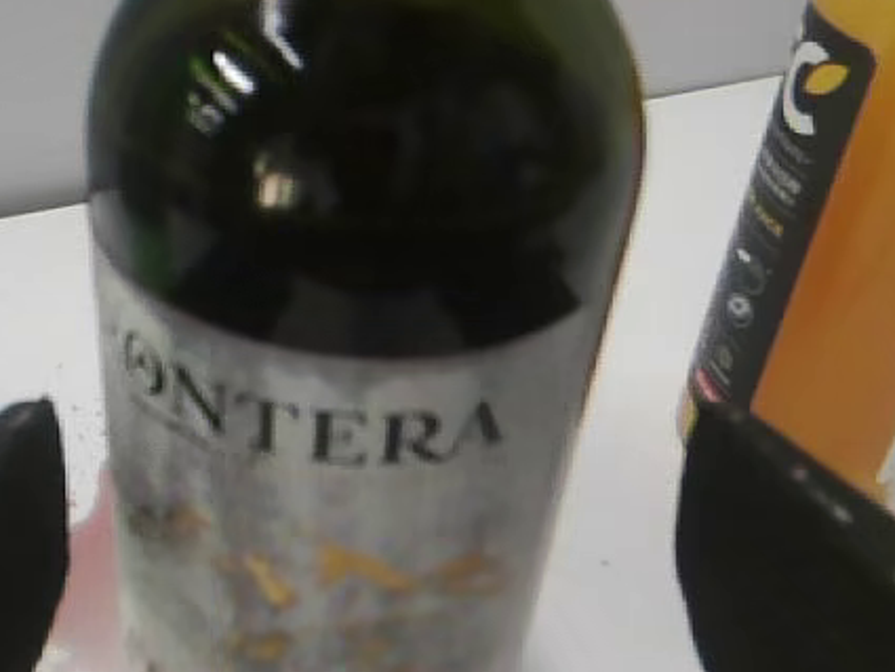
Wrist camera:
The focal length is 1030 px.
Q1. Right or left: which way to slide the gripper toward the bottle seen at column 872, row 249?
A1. right

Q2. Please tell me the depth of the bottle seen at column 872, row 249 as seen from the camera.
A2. 21.0 cm.

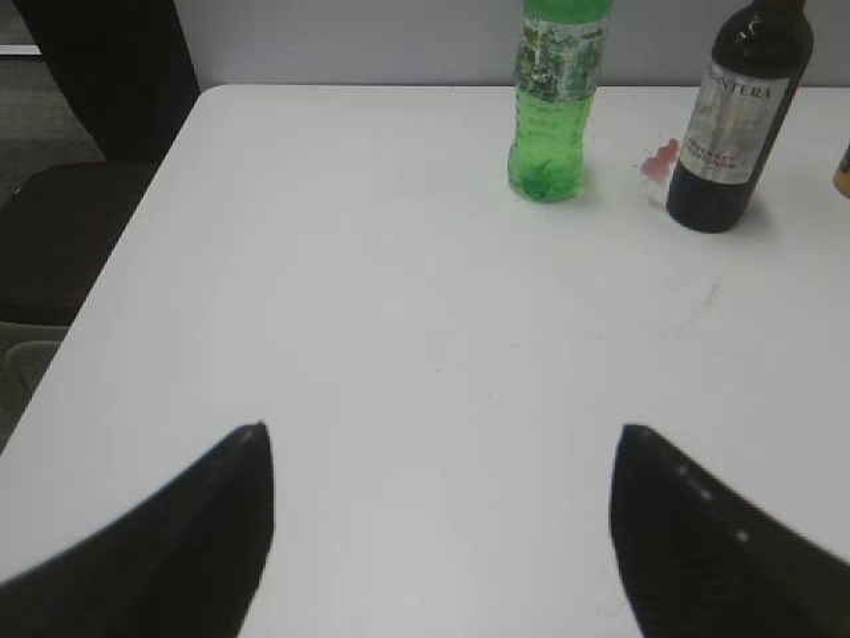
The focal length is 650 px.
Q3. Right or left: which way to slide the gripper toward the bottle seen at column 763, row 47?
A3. right

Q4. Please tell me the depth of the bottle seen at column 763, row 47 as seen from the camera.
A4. 39.7 cm.

